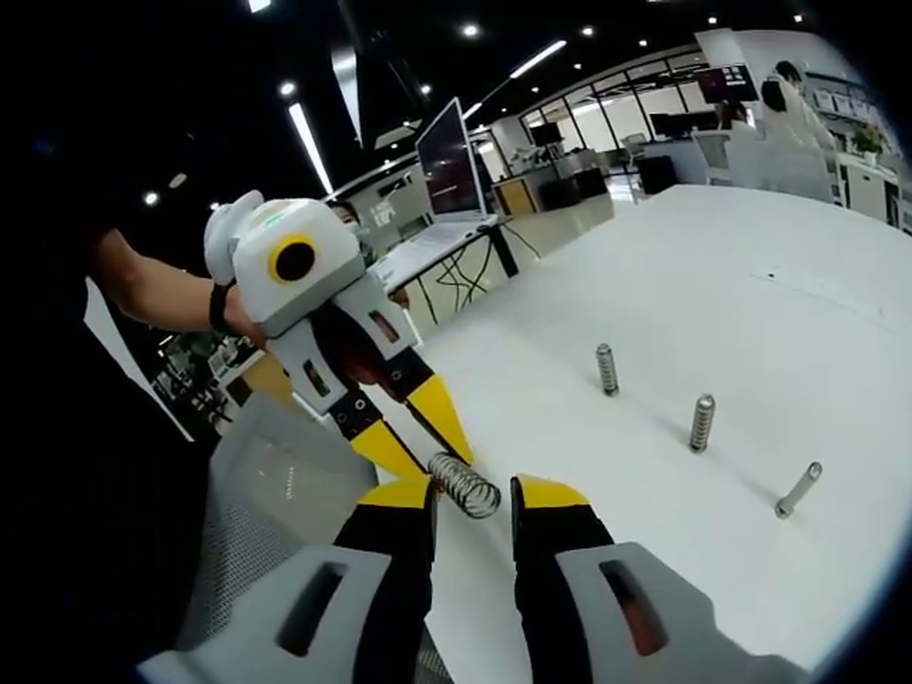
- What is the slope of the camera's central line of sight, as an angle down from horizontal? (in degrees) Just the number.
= 27
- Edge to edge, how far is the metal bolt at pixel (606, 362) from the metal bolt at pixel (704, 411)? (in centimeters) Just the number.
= 9.5
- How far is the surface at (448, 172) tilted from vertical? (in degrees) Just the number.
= 11
